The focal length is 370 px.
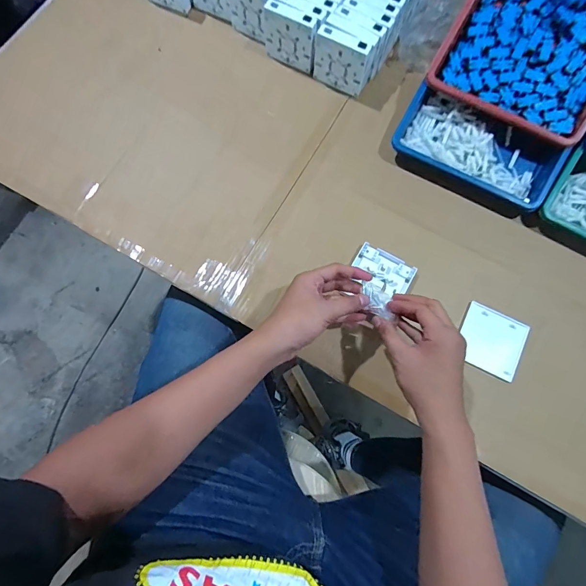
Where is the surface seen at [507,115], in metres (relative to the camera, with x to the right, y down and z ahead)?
(0.318, -0.264, 0.552)

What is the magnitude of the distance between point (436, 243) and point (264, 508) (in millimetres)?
441

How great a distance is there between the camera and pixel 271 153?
1.924 feet

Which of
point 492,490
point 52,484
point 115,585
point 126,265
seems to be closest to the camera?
point 115,585

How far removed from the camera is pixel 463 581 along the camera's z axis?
32.4 cm

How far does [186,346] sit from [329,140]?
39.4 cm

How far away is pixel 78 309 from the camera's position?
1.253 meters

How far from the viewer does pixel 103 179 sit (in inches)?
23.29

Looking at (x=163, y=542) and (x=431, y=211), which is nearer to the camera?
(x=163, y=542)

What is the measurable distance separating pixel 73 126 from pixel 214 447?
57.4cm

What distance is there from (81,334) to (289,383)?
2.362ft

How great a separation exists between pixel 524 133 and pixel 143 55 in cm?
64.8

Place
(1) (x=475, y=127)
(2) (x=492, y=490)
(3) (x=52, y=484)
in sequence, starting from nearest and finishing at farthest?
(3) (x=52, y=484), (2) (x=492, y=490), (1) (x=475, y=127)

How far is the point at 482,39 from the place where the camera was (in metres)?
0.546

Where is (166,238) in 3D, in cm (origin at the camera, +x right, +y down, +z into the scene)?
(-19.5, -8.5, 56.6)

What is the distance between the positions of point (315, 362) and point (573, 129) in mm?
490

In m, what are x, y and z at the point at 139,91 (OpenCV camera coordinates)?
(-0.264, -0.345, 0.631)

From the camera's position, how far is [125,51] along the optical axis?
2.157 feet

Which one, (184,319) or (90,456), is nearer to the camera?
(90,456)

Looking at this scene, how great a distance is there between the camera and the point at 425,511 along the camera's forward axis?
1.227 ft

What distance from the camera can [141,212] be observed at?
1.883ft

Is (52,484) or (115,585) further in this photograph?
(52,484)

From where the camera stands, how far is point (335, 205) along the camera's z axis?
1.918ft
